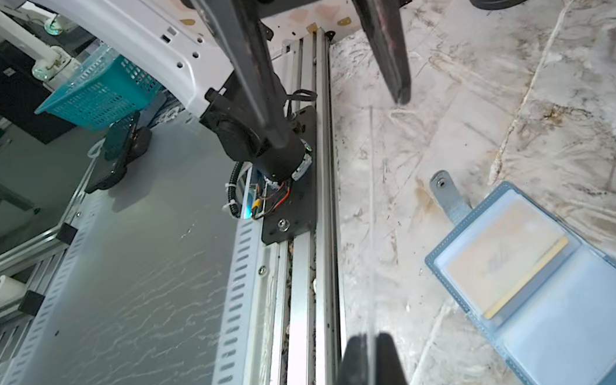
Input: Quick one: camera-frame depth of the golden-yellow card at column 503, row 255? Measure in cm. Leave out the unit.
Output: 30.6
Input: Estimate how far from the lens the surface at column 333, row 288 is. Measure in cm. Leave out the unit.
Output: 40.7
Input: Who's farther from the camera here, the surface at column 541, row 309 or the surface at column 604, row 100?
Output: surface at column 604, row 100
